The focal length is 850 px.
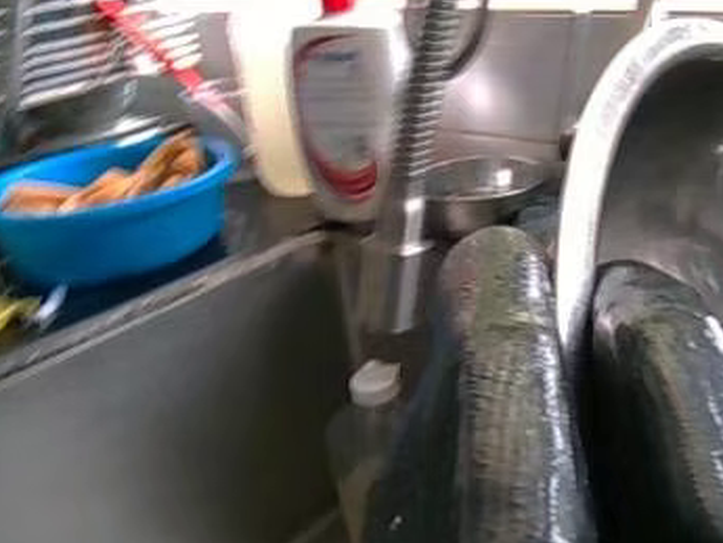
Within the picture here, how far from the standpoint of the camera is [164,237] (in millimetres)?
520

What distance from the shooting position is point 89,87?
642 mm

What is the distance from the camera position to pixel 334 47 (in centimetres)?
54.0

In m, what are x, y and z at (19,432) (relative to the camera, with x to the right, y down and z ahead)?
(-0.176, 0.084, 0.466)

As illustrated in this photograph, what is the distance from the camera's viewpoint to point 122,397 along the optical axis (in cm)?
49.9

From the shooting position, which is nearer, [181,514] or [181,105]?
[181,514]

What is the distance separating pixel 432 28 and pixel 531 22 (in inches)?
9.03

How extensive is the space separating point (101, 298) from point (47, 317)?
0.099 feet

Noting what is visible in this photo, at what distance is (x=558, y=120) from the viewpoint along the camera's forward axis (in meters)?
0.500

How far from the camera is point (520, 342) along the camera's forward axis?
68 millimetres

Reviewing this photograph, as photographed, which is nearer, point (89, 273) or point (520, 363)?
point (520, 363)

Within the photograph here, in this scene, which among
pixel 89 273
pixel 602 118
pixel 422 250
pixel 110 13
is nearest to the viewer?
pixel 602 118

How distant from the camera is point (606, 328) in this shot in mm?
78

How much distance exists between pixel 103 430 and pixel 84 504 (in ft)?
0.137

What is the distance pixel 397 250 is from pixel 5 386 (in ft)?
0.847

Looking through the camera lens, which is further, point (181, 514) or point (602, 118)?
point (181, 514)

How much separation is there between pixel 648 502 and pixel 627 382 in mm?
12

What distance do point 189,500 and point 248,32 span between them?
32.4 centimetres

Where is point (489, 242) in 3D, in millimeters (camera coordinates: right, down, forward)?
(14, -3, 88)

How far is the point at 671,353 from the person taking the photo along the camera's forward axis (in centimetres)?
6.9

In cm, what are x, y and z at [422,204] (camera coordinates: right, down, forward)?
(2.2, -2.4, 29.6)

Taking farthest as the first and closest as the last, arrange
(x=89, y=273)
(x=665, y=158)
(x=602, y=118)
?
(x=89, y=273)
(x=665, y=158)
(x=602, y=118)

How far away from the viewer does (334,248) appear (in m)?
0.586
